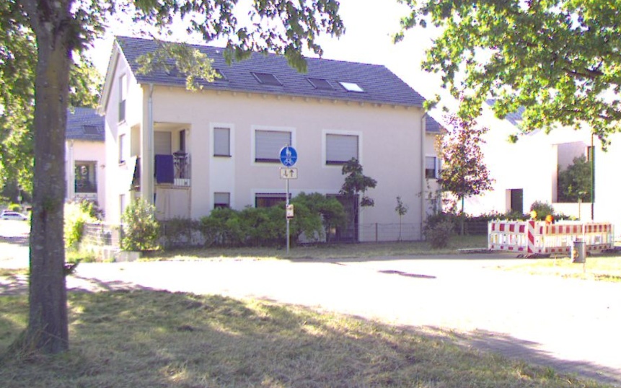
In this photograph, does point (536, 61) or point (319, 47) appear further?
point (536, 61)

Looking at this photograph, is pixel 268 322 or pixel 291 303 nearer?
pixel 268 322

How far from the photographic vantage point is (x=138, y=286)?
43.0 ft

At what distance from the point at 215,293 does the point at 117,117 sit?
27159 millimetres

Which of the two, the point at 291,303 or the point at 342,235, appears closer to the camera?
the point at 291,303

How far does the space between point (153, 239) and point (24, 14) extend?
2385cm

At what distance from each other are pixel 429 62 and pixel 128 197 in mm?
18633

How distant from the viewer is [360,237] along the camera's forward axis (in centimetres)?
3584

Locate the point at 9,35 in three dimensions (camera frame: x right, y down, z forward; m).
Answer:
(-7.42, -3.75, 18.17)

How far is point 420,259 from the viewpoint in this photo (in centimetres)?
1926

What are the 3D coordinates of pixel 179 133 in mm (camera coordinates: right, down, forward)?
(-6166, -2735, 34538)

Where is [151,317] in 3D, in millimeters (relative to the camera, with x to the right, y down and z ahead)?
(-1955, 1474, 8933)

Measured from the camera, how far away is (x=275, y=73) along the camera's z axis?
3561 centimetres

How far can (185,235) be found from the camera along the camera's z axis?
32.1 metres

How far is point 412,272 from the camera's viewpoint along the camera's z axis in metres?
16.0

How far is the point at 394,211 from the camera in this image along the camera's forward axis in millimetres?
36690

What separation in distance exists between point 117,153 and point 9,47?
18.9 meters

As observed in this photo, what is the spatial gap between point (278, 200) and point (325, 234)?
285cm

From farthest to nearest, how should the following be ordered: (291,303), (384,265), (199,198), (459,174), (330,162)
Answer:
(459,174) > (330,162) > (199,198) > (384,265) > (291,303)

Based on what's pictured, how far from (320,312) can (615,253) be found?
15.4 metres

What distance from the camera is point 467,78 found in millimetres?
21577

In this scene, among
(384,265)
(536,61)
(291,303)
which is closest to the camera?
(291,303)

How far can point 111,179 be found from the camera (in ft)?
126
